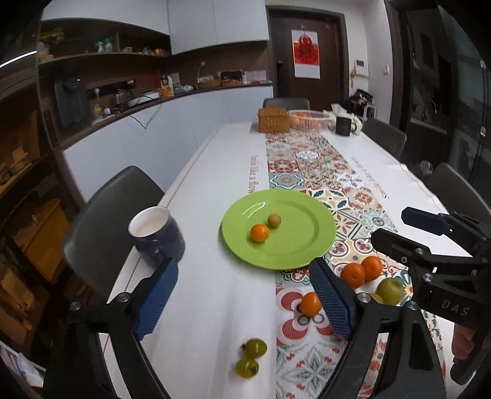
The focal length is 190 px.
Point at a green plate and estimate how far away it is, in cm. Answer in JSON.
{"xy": [304, 236], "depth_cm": 34.1}
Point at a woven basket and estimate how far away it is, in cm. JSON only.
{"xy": [273, 119], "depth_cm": 85.5}
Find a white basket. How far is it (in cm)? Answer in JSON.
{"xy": [302, 119], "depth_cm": 88.3}
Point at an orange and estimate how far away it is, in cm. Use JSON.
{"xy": [353, 272], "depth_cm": 23.2}
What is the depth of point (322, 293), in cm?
9.2
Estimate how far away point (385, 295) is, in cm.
18.8
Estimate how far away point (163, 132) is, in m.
1.29
